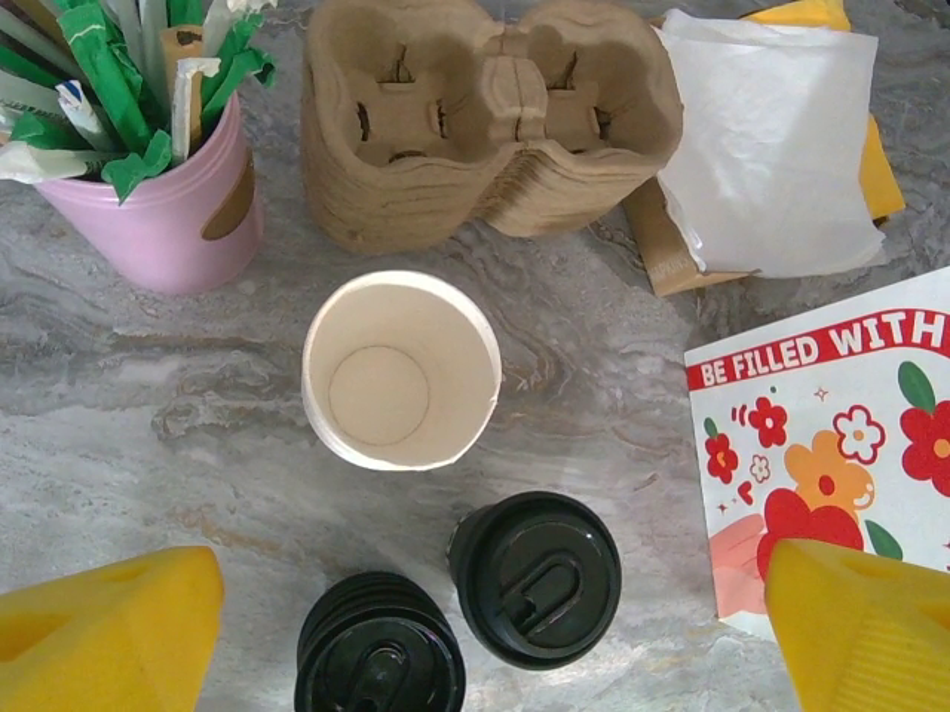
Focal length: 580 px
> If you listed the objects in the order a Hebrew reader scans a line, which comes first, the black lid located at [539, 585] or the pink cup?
the black lid
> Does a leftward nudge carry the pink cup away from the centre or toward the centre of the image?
away from the centre
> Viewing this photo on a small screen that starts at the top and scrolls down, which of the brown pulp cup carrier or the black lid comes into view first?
the brown pulp cup carrier
